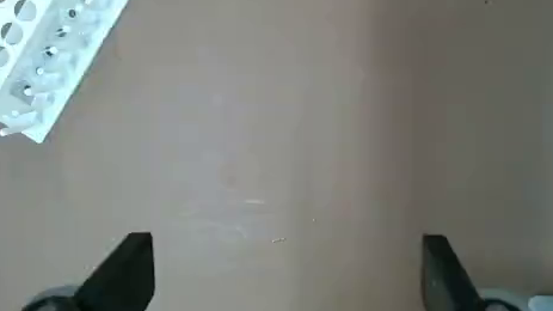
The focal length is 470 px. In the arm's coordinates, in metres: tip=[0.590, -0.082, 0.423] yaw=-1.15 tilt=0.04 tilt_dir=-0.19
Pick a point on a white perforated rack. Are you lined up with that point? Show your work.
White perforated rack: pixel (32, 28)
Where the gripper would land: (306, 100)
Offset right in the image ≈ -0.276 m
Offset up in the image ≈ 0.086 m
Image right, in the arm's axes = (cos(yaw), sin(yaw)) = (cos(-1.15), sin(-1.15)) = (0.408, -0.913)
Image up, in the arm's axes = (-sin(yaw), cos(yaw)) = (0.913, 0.408)
Move = offset right · image right + offset up · image up = -0.276 · (0.408, -0.913) + 0.086 · (0.913, 0.408) = (-0.034, 0.287) m
Goal = tip + move = (0.590, -0.082) + (-0.034, 0.287) = (0.556, 0.205) m
Distance to move = √((-0.034)² + 0.287²) = 0.289 m
Lined up (within 0.02 m)? 0.289 ≥ 0.02, so no
